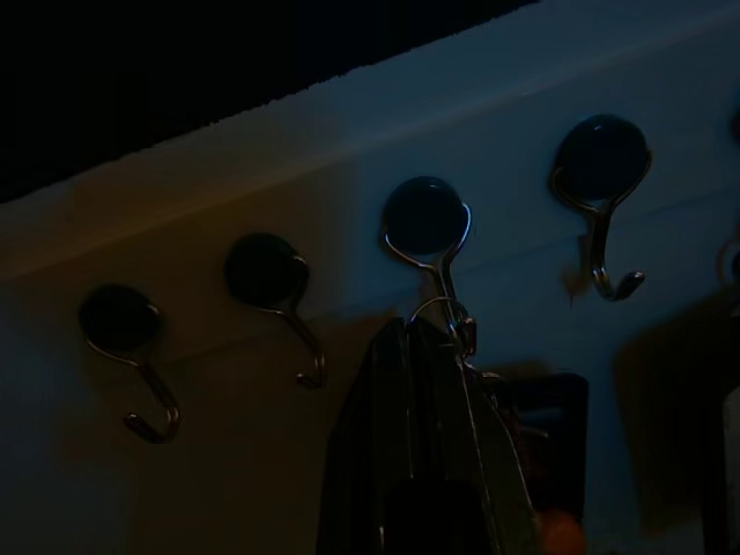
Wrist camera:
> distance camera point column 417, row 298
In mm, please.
~118 mm.
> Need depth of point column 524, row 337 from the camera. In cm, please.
~12.7 cm.
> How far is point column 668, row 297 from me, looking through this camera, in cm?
~12.4 cm.
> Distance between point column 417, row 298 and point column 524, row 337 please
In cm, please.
~3.3 cm.
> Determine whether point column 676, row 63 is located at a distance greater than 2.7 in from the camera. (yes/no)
Yes.
